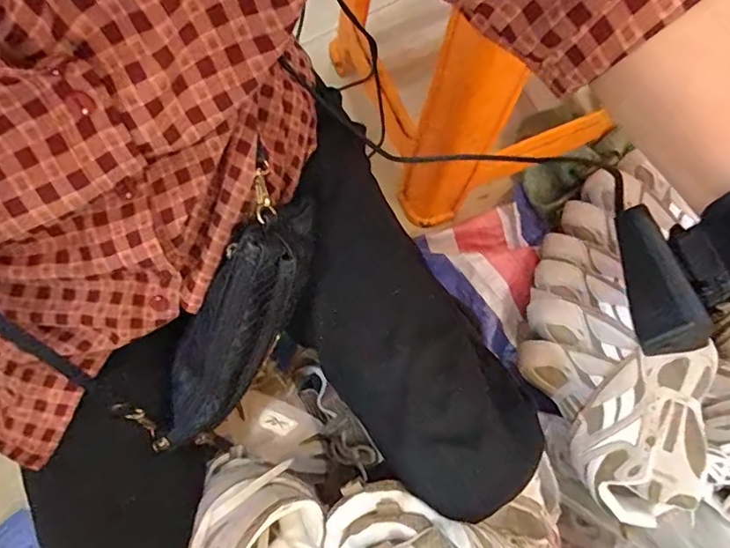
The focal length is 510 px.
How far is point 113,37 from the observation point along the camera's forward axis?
0.243 meters

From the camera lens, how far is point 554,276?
0.751 meters

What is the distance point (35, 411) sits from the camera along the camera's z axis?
1.242 feet

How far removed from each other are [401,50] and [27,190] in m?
0.765

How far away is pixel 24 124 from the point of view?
25.2 cm

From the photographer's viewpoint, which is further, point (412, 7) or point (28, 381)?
point (412, 7)

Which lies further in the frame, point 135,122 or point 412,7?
point 412,7

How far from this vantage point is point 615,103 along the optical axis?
257mm

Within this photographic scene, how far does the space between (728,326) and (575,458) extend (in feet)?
0.937

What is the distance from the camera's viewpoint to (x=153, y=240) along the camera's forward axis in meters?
0.323

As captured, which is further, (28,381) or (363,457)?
(363,457)

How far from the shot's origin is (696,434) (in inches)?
24.16

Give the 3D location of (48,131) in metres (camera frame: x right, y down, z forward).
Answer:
(-0.158, -0.071, 0.257)

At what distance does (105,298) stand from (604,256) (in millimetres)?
625

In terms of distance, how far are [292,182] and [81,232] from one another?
0.157m

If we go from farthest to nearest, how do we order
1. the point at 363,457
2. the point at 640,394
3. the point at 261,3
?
the point at 640,394, the point at 363,457, the point at 261,3

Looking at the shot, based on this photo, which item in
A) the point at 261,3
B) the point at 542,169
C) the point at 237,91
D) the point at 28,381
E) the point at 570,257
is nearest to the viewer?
the point at 261,3

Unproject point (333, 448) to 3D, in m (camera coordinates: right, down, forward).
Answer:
(-0.033, 0.184, 0.541)

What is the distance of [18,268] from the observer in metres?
0.323

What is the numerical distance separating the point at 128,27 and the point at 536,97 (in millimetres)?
767

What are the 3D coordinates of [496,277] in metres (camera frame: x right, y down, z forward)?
(0.202, 0.005, 0.790)

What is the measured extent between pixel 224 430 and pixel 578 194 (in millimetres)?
612

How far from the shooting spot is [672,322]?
0.236m
